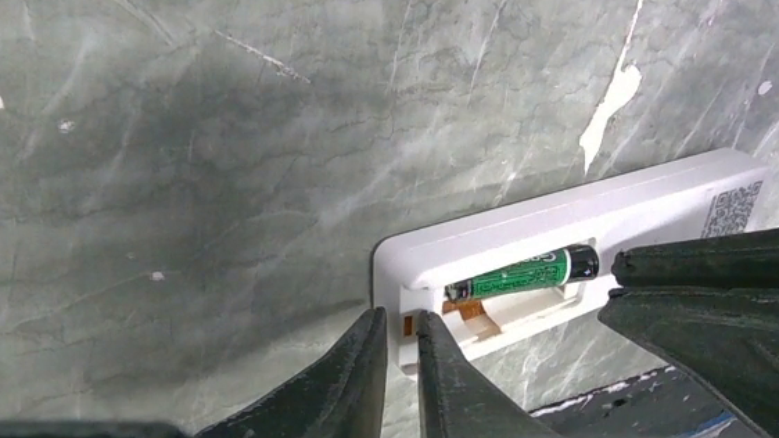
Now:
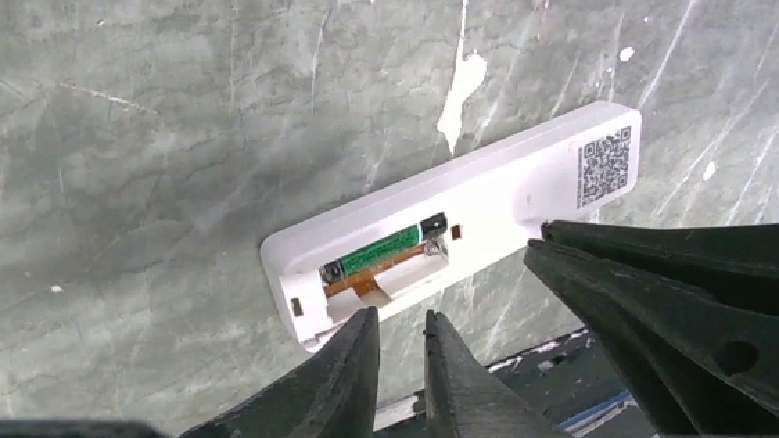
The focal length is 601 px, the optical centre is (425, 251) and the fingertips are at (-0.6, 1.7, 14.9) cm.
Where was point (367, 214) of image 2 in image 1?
[499, 232]
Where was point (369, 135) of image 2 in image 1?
[514, 140]
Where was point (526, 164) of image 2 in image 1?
[664, 206]
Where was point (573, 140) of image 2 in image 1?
[710, 187]
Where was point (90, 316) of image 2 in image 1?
[187, 312]
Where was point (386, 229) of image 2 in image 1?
[519, 253]
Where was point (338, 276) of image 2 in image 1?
[462, 299]
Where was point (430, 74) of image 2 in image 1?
[587, 81]
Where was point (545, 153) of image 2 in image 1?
[683, 196]
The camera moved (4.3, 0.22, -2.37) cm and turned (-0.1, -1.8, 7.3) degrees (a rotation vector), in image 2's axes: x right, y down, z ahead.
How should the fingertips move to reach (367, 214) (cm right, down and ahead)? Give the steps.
Match in image 1: (499, 232)
Lens distortion: small
With the camera's turn undone = (499, 232) rotated by (0.1, 1.8, -7.3) degrees = (515, 220)
Disparity in x = 515 − 367 = 148 px
Pixels from centre = 515 − 425 = 90 px
Depth = (focal length × move right − pixels from centre × move ahead) / disparity = (601 × 4.3 − 90 × (-2.37)) / 148 = (2584.3 − (-213.3)) / 148 = 2797.6 / 148 = 18.9 cm
Right of the camera = (x − centre x) × depth / focal length = (367 − 425) × 18.9 / 601 = -1.8 cm
Down from the camera = (y − centre y) × depth / focal length = (214 − 251) × 18.9 / 601 = -1.2 cm
Offset = (right, down, depth) − fingertips = (-1.8, -1.2, 18.9) − (-0.6, 1.7, 14.9) = (-1.2, -2.9, 4.0) cm
Between the fingers? no
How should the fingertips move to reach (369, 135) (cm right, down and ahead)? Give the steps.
Match in image 1: (514, 140)
Lens distortion: small
With the camera's turn undone = (514, 140) rotated by (0.1, 1.8, -7.3) degrees = (518, 127)
Disparity in x = 518 − 369 = 149 px
Pixels from centre = 518 − 425 = 93 px
Depth = (focal length × move right − pixels from centre × move ahead) / disparity = (601 × 4.3 − 93 × (-2.37)) / 149 = (2584.3 − (-220.41)) / 149 = 2804.71 / 149 = 18.8 cm
Right of the camera = (x − centre x) × depth / focal length = (369 − 425) × 18.8 / 601 = -1.8 cm
Down from the camera = (y − centre y) × depth / focal length = (135 − 251) × 18.8 / 601 = -3.6 cm
Offset = (right, down, depth) − fingertips = (-1.8, -3.6, 18.8) − (-0.6, 1.7, 14.9) = (-1.2, -5.3, 3.9) cm
Between the fingers? no
